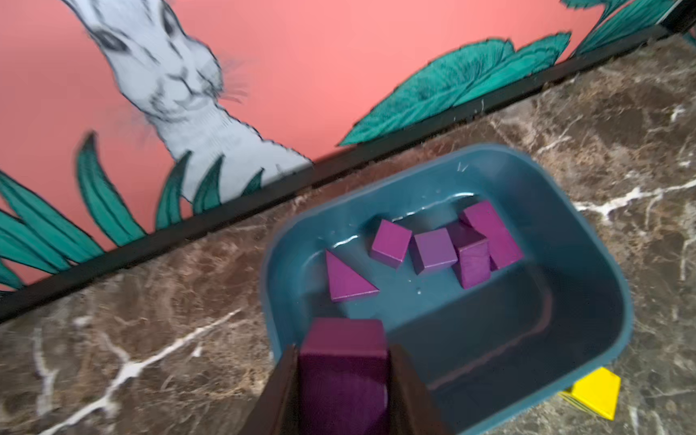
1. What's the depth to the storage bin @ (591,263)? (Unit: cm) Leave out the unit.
20.7
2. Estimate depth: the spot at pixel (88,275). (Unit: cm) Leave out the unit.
28.3
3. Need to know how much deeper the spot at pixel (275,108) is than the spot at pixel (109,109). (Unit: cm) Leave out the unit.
5.9
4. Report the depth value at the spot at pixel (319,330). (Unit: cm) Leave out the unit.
9.7
